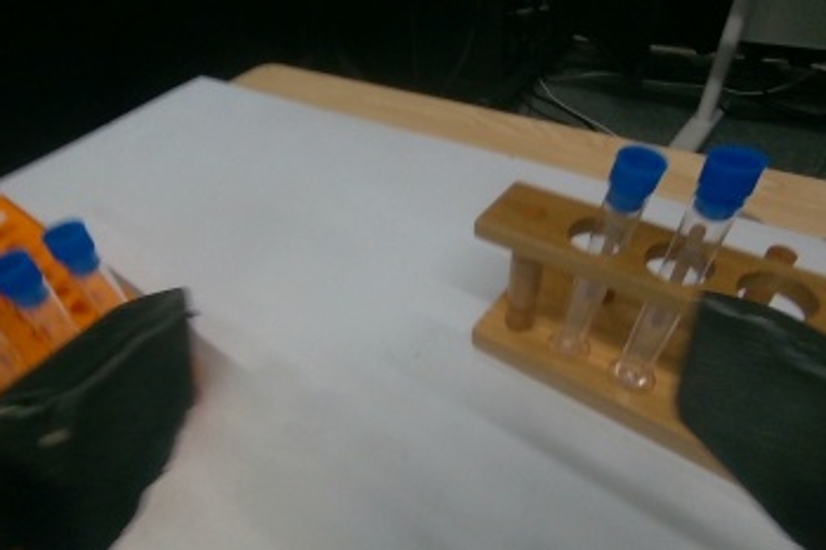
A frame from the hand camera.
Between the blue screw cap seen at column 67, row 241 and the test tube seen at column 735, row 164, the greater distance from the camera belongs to the blue screw cap.
